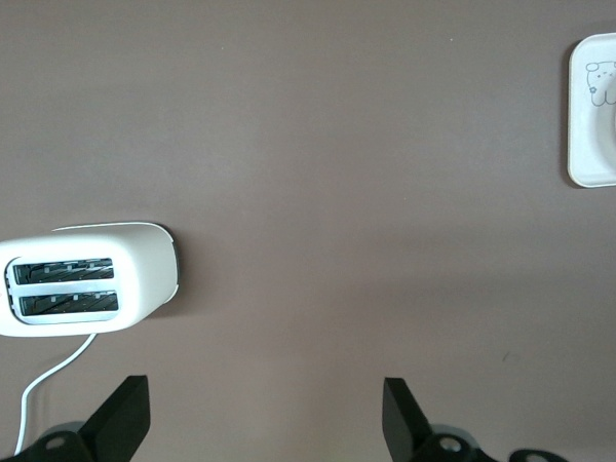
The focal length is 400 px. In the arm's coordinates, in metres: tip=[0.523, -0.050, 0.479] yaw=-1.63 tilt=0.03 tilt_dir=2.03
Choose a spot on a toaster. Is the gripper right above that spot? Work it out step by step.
Toaster: at (78, 287)
Where the gripper would land: (293, 258)
Offset right in the image ≈ -0.278 m
Offset up in the image ≈ -0.020 m
Image right, in the arm's axes = (cos(yaw), sin(yaw)) = (cos(-1.63), sin(-1.63)) = (-0.059, -0.998)
Image up, in the arm's axes = (-sin(yaw), cos(yaw)) = (0.998, -0.059)
Move = offset right × image right + offset up × image up = -0.278 × (-0.059, -0.998) + (-0.020) × (0.998, -0.059) = (-0.004, 0.279) m
Goal = tip + move = (0.523, -0.050) + (-0.004, 0.279) = (0.519, 0.229) m
Distance to move = √((-0.004)² + 0.279²) = 0.279 m
Lined up (within 0.02 m)? 0.279 ≥ 0.02, so no
